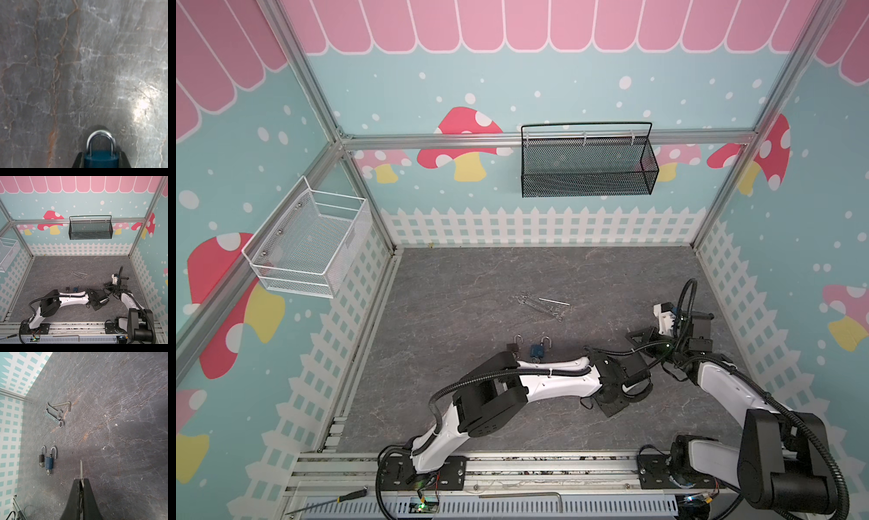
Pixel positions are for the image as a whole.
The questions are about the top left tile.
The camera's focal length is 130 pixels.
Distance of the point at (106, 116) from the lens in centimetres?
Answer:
Around 9.0 cm.
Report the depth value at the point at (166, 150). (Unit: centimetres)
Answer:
Around 8.7 cm.
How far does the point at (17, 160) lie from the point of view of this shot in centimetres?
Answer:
Around 10.4 cm.
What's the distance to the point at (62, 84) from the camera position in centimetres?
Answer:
Around 9.2 cm.
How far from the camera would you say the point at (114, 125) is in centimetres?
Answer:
Around 9.0 cm.
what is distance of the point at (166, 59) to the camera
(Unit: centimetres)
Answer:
Around 8.0 cm.
